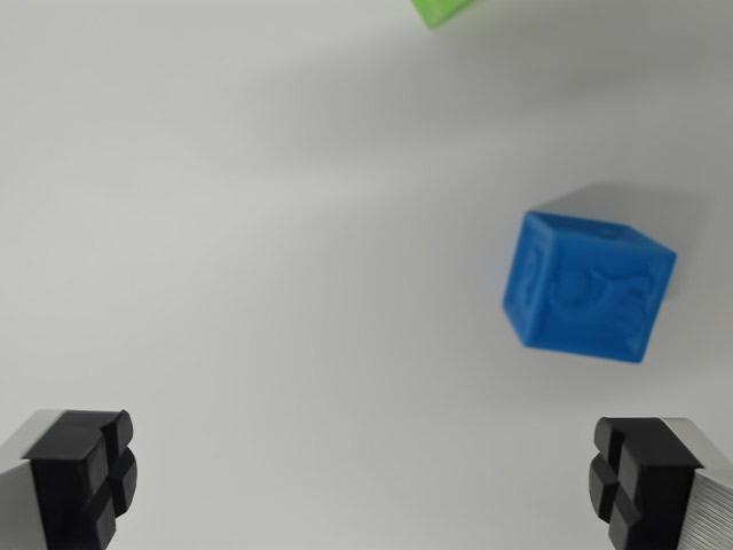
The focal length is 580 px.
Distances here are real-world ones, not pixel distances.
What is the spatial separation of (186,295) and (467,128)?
6.67 inches

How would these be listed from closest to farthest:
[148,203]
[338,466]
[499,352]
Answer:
[148,203] < [499,352] < [338,466]

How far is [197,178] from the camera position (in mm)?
291

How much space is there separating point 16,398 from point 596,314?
31.2 cm

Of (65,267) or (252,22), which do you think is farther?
(65,267)

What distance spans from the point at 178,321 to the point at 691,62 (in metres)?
0.286

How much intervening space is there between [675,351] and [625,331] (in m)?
0.078

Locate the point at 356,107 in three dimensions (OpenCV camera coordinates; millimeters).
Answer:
(-9, -82, 281)

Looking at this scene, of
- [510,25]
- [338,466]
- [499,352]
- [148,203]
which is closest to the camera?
[510,25]

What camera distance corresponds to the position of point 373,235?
0.983 ft

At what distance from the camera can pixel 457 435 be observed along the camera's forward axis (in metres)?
0.334

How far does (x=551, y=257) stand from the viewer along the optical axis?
25.0 cm

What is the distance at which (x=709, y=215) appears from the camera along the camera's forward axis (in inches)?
11.59

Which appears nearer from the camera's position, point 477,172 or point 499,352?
point 477,172

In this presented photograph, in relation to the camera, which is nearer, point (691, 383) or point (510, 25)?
point (510, 25)

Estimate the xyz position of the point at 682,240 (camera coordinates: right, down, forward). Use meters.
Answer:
(0.157, -0.019, 0.298)

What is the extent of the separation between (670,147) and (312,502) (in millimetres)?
276

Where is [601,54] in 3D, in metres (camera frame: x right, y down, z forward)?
(0.106, -0.104, 0.272)

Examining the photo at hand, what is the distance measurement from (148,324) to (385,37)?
7.58 inches

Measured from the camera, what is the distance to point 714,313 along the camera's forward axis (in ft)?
1.017

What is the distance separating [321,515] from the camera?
0.352 metres

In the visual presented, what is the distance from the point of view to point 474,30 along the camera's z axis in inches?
10.63

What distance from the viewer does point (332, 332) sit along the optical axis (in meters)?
0.316
